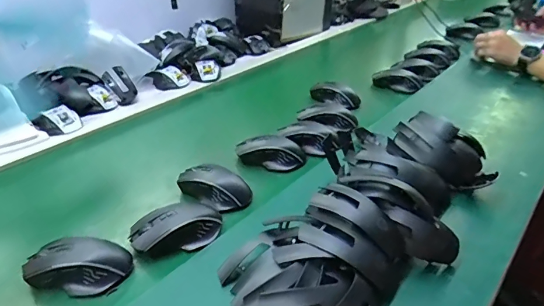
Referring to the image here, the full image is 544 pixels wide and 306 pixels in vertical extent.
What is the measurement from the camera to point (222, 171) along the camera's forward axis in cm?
61.0

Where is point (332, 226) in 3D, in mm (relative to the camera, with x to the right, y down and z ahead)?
(68, 84, 464)

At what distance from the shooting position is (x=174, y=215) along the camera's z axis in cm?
52.5

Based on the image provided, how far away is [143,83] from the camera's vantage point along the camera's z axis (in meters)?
0.973

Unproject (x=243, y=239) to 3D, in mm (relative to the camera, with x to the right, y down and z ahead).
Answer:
(-36, 108, 514)

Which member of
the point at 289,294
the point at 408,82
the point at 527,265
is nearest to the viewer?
the point at 289,294

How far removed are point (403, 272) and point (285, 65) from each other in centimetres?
129.4

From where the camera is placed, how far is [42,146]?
76.1 cm

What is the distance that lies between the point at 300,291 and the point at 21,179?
0.673 meters

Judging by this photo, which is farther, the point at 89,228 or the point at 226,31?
the point at 226,31

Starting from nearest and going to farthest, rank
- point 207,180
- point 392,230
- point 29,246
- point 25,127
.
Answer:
point 392,230, point 207,180, point 25,127, point 29,246

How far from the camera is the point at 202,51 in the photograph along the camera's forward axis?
1068 millimetres

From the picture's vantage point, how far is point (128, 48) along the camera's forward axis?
958 millimetres

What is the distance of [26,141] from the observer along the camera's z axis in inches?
29.53

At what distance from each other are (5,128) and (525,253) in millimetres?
1328

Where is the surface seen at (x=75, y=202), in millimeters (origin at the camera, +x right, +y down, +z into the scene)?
(-426, 107, 884)

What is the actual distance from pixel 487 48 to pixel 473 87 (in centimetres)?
16.6

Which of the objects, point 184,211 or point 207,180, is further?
point 207,180

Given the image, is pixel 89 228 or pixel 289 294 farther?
pixel 89 228

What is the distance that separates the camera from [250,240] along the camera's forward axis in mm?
507

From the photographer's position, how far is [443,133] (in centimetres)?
63.8

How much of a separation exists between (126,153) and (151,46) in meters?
0.338

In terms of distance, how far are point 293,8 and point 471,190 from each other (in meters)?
0.993
